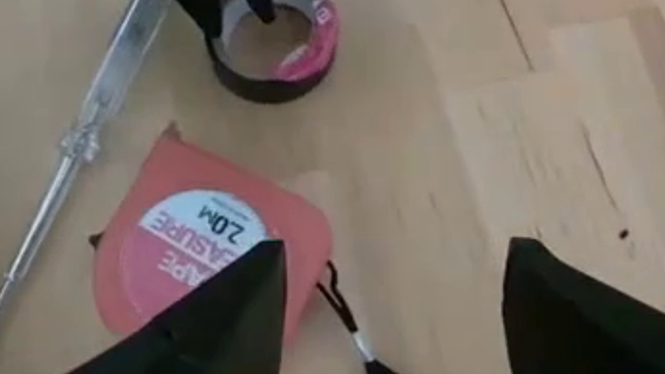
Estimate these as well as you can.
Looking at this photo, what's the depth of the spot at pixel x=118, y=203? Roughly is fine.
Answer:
0.19 meters
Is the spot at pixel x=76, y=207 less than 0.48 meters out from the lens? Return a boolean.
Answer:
true
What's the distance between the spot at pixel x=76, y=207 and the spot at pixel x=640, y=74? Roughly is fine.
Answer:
0.19 meters
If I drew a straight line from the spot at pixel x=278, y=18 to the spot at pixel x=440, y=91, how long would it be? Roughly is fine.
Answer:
0.06 meters
